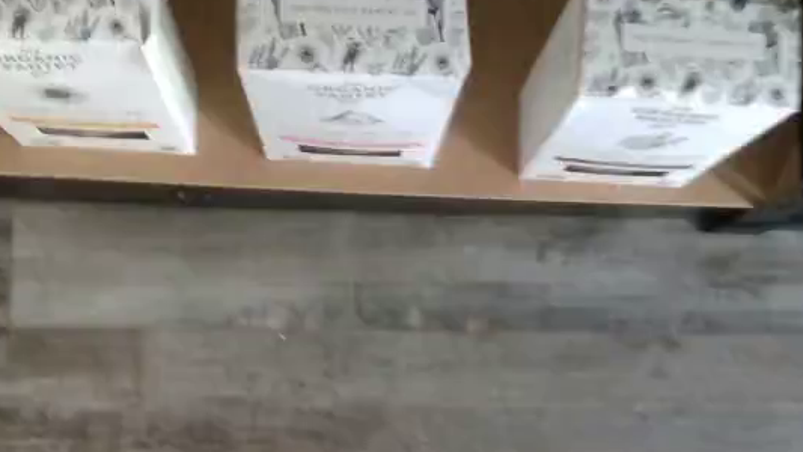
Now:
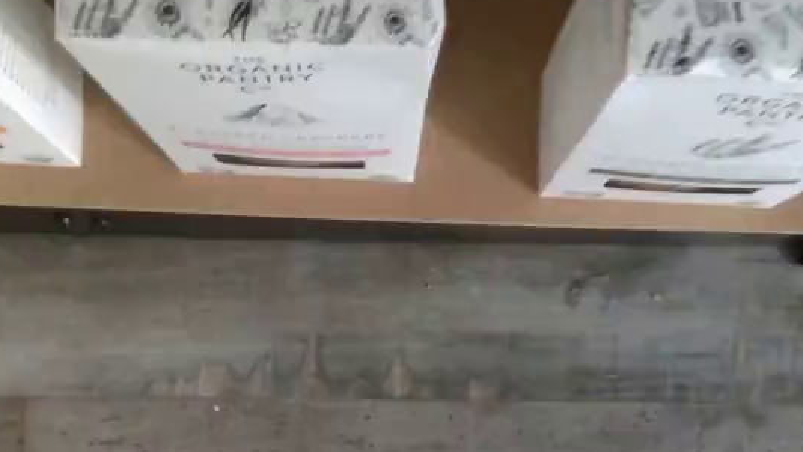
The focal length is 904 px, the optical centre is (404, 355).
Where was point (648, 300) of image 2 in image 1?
[597, 258]
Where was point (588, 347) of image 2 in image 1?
[554, 292]
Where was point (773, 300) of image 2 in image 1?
[687, 258]
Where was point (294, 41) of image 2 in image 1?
[382, 73]
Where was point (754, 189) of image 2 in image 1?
[664, 172]
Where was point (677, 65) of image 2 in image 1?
[609, 90]
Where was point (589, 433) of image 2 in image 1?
[555, 355]
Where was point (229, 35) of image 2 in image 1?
[343, 69]
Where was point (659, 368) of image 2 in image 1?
[605, 308]
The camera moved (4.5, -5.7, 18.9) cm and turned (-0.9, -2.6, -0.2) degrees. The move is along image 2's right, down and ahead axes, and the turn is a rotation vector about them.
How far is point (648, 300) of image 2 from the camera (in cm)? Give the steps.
In image 1: (597, 258)
Lens distortion: small
Corrected for the turn = (597, 258) rotated by (0.9, 2.6, 0.2) degrees = (641, 243)
Shift in y = 243 - 300 = -57 px
Pixels from centre = 243 - 355 = -112 px
Depth = (focal length * move down - pixels from centre * move ahead) / shift = (904 * (-5.7) - (-112) * 18.9) / (-57) = (-5152.8 - (-2116.8)) / (-57) = -3036 / (-57) = 53.3 cm
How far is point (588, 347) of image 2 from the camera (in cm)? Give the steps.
In image 1: (554, 292)
Lens distortion: small
Corrected for the turn = (554, 292) rotated by (0.9, 2.6, 0.2) degrees = (597, 278)
Shift in y = 278 - 347 = -69 px
Pixels from centre = 278 - 355 = -77 px
Depth = (focal length * move down - pixels from centre * move ahead) / shift = (904 * (-5.7) - (-77) * 18.9) / (-69) = (-5152.8 - (-1455.3)) / (-69) = -3697.5 / (-69) = 53.6 cm
